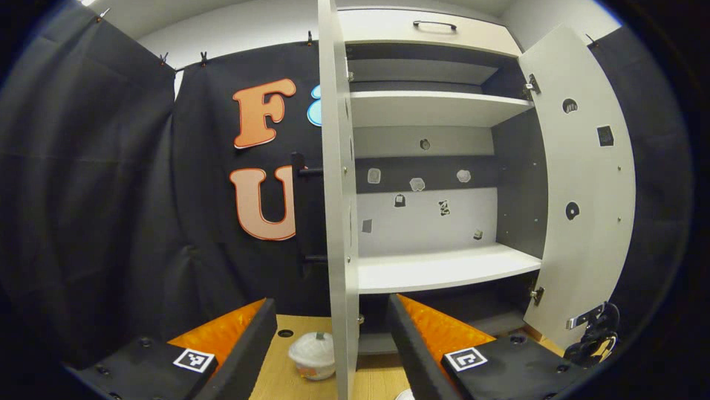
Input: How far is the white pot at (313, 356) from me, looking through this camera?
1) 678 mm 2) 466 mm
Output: 2)
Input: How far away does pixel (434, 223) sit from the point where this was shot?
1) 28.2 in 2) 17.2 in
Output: 1)
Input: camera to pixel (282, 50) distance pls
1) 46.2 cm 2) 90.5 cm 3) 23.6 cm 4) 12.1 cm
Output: 2)
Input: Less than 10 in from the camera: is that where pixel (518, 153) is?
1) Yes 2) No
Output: 2)
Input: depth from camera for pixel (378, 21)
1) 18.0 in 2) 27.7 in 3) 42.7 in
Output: 1)
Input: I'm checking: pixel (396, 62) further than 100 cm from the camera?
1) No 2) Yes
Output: 1)
